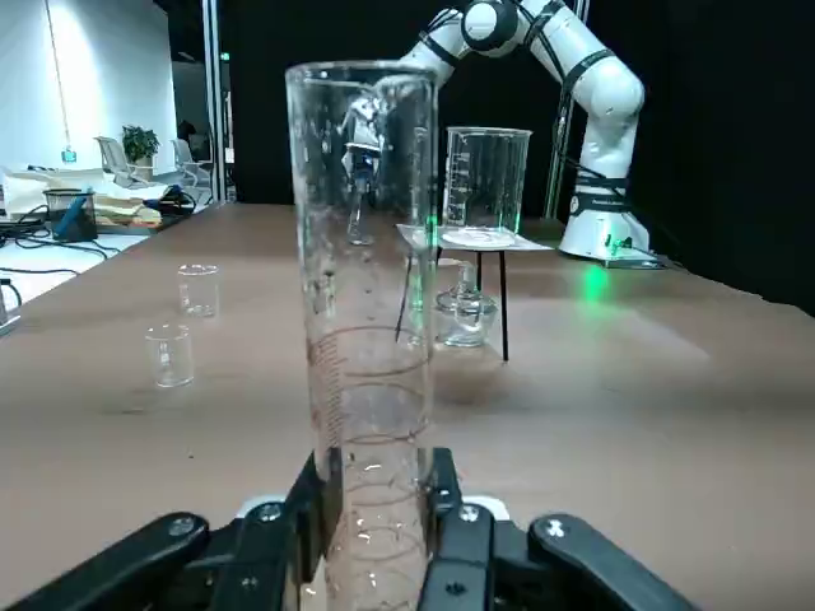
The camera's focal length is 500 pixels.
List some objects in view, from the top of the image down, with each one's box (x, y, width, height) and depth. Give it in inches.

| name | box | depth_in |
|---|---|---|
| clear glass beaker | [442, 127, 89, 106] | 20.5 |
| black mesh pen holder | [43, 188, 55, 54] | 40.3 |
| clear glass beaker | [178, 263, 41, 54] | 24.5 |
| clear glass beaker | [145, 323, 49, 65] | 18.0 |

